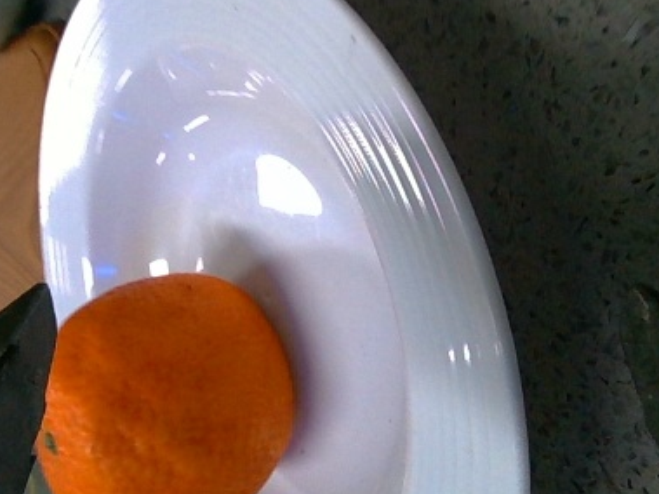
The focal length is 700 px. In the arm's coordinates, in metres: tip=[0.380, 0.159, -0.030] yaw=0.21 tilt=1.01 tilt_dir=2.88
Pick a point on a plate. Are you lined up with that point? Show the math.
Plate: at (440, 298)
Spot straight below the gripper: (452, 270)
Gap right in the image ≈ -0.003 m
Gap up in the image ≈ -0.005 m
Image right, in the arm's axes = (cos(yaw), sin(yaw)) = (cos(0.21), sin(0.21)) = (0.978, 0.208)
Image up, in the arm's axes = (-sin(yaw), cos(yaw)) = (-0.208, 0.978)
Move = gap right × image right + gap up × image up = -0.003 × (0.978, 0.208) + (-0.005) × (-0.208, 0.978) = (-0.002, -0.006) m
Goal = tip + move = (0.380, 0.159) + (-0.002, -0.006) = (0.378, 0.153) m
Distance to move = √((-0.002)² + (-0.006)²) = 0.006 m
Lined up (within 0.02 m)? 0.006 < 0.02, so yes
